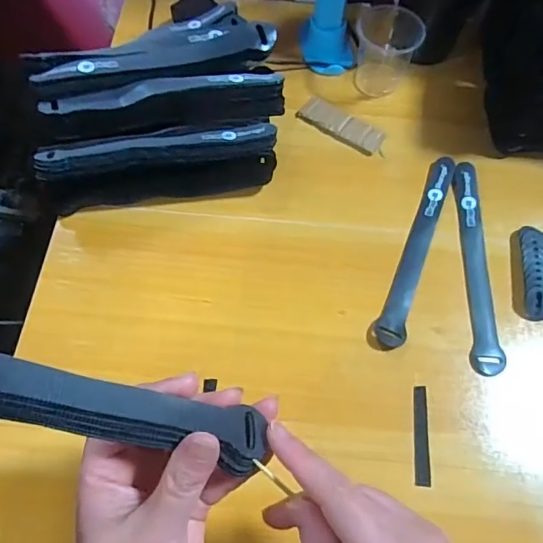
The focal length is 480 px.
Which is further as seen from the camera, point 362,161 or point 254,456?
point 362,161

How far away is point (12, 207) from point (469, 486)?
3.556 ft

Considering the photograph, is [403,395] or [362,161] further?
[362,161]

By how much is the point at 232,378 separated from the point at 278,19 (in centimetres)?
48.2

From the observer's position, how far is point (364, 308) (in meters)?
0.410

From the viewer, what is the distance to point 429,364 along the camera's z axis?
0.388m

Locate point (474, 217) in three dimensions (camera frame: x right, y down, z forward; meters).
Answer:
(0.192, -0.051, 0.456)

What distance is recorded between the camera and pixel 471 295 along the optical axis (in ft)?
1.383

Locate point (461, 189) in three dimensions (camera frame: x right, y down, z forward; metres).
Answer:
(0.186, -0.080, 0.471)

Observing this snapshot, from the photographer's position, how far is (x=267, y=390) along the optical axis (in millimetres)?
388

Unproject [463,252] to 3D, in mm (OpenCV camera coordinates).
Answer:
(174, -17, 439)

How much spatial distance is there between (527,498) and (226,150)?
1.210ft

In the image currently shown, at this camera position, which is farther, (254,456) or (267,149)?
(267,149)

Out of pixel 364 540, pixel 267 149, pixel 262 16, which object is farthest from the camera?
pixel 262 16

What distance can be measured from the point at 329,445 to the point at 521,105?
36.8cm

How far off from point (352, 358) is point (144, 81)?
293 mm

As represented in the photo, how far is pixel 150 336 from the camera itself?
0.388 m

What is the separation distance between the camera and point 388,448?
364 mm

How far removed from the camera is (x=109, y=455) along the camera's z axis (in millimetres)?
230

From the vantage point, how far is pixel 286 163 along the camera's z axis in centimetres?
48.9

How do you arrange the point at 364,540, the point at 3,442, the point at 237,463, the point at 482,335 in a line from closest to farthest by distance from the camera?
the point at 364,540 < the point at 237,463 < the point at 3,442 < the point at 482,335

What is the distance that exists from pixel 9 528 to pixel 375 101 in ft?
1.683

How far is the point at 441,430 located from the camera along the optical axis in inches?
14.43
